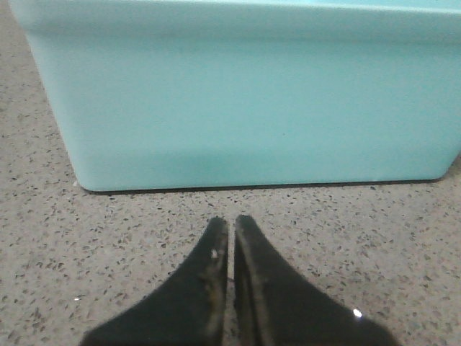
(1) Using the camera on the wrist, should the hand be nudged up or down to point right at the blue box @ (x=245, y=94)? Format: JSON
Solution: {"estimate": "up"}
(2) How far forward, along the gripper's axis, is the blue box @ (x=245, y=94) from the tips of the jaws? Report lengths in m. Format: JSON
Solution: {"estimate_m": 0.065}
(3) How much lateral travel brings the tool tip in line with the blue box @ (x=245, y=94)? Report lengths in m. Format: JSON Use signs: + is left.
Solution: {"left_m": -0.008}
